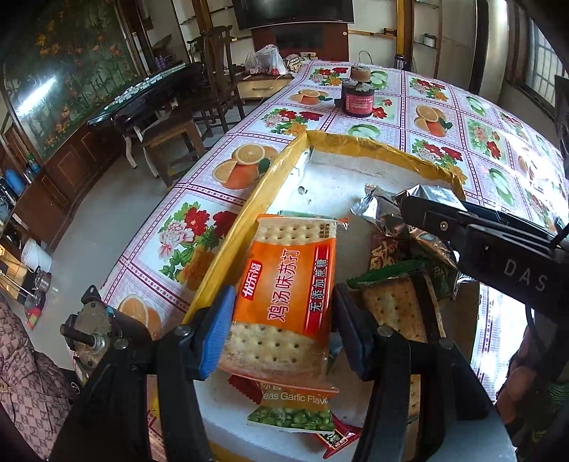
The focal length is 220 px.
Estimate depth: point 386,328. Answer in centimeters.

Approx. 7.3 centimeters

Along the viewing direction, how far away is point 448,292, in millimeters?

Approx. 112 millimeters

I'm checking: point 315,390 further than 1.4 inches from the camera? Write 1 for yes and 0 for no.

1

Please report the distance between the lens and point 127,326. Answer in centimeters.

Approx. 12.4 centimeters

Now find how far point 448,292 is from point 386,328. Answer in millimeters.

Approx. 81 millimeters

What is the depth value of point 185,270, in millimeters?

Approx. 188 millimeters

